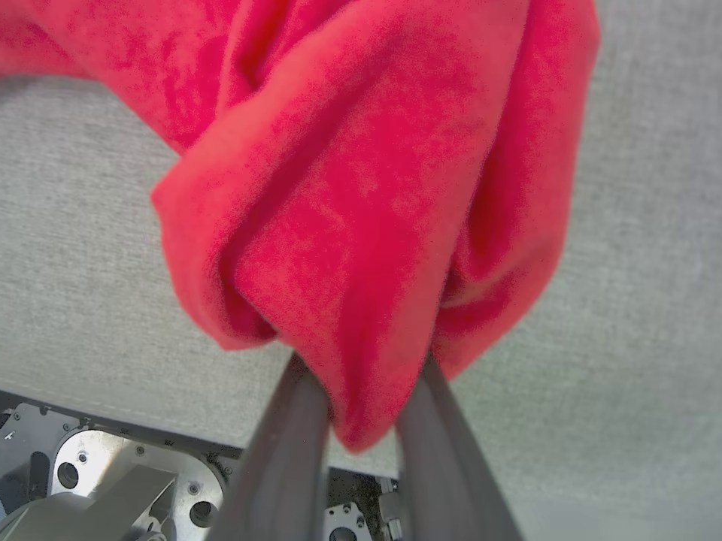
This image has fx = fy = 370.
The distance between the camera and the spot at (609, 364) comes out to 11.2cm.
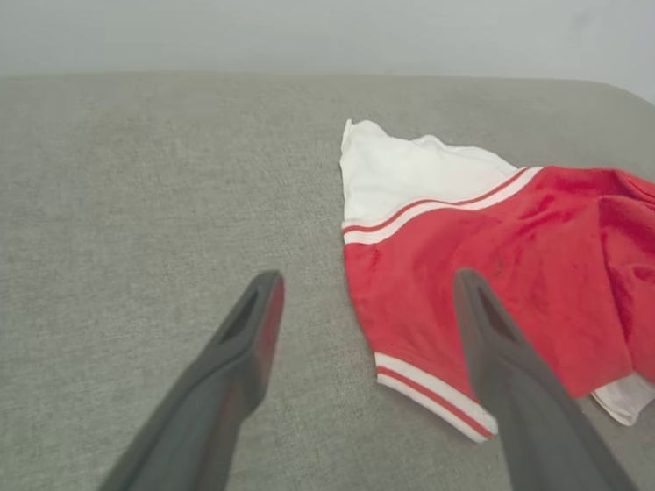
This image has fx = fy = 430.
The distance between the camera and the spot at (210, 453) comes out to 6.6cm.
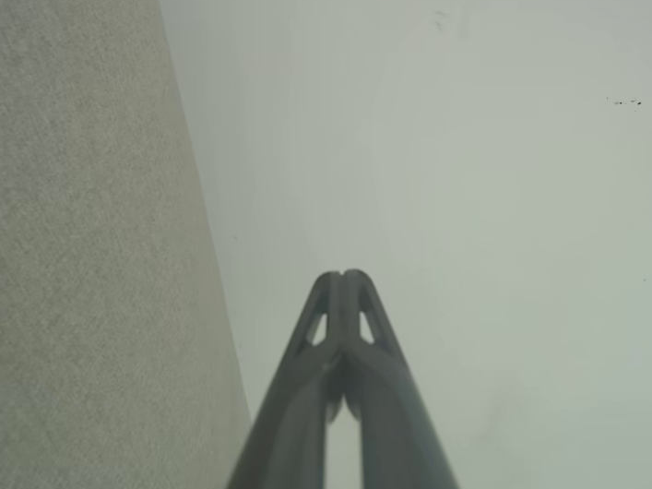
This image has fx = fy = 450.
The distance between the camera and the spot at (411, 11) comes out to 50.8cm.
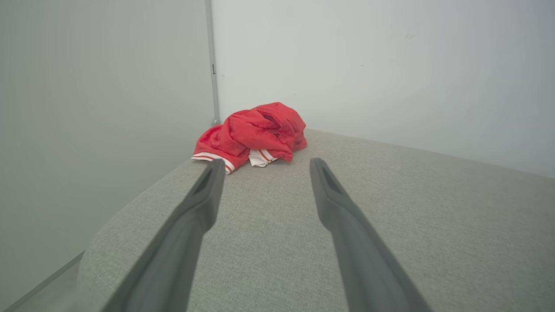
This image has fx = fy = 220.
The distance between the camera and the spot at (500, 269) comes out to 22.6cm.
